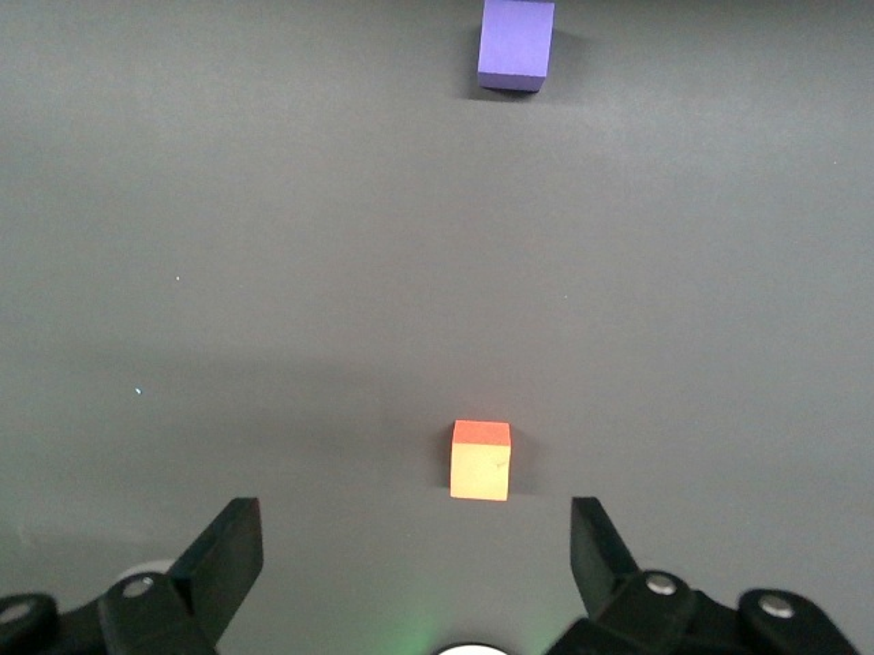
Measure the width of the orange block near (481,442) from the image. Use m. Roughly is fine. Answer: My estimate is 0.06 m.
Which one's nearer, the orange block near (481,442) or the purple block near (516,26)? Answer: The purple block, it seems.
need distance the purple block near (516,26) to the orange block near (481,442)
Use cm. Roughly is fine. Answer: Around 40 cm.
